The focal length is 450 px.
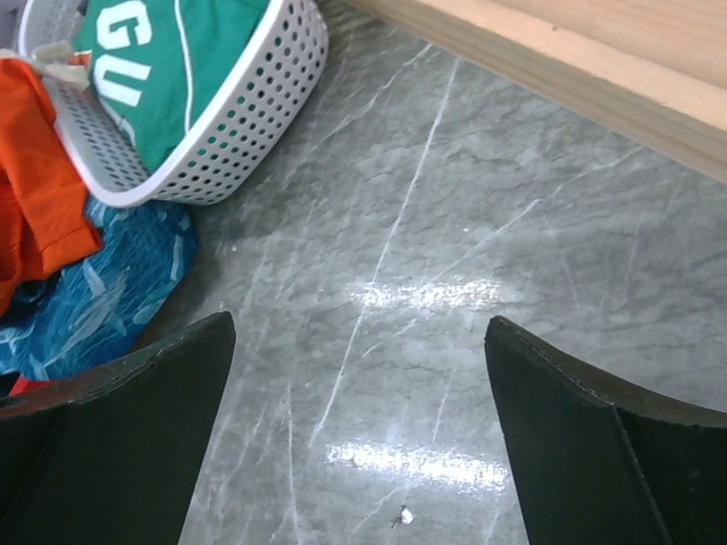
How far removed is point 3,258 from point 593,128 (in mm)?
427

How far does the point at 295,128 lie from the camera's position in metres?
0.37

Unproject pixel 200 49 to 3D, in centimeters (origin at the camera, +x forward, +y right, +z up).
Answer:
(35.9, -14.0, 17.9)

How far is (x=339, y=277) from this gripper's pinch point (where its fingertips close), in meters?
0.18

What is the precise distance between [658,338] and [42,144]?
0.46m

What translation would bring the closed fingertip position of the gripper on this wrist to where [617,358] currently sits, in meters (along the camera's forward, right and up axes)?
(0.085, 0.135, -0.028)

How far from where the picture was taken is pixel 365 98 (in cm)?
34.1

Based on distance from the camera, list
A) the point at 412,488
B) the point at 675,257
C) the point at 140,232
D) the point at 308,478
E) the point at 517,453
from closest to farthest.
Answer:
1. the point at 517,453
2. the point at 675,257
3. the point at 412,488
4. the point at 308,478
5. the point at 140,232

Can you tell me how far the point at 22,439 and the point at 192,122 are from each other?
34.1cm

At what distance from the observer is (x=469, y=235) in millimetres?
284

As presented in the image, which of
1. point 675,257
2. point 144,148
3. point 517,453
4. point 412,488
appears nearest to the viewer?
point 517,453

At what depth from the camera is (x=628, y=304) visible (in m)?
0.24

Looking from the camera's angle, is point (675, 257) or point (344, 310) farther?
point (344, 310)

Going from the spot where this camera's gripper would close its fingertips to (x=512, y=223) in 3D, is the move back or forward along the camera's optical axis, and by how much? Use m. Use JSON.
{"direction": "forward", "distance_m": 0.123}

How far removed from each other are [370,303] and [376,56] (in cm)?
19.1

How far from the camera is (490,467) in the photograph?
0.837ft

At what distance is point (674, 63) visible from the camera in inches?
9.46

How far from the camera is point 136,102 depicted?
388 mm

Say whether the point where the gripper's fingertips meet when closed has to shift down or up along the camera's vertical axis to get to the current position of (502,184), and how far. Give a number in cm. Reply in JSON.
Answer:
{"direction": "up", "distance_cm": 7.2}

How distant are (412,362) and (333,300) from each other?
0.08m

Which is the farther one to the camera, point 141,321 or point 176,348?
point 141,321

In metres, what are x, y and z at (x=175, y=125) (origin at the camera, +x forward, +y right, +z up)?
(0.366, -0.163, 0.120)

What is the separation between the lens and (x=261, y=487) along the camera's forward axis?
0.33m

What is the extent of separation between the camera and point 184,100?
362 millimetres

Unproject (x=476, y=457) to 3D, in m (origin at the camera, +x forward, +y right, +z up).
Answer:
(0.260, 0.061, -0.109)

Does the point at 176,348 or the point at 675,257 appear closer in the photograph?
the point at 176,348

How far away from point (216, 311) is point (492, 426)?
9.53 inches
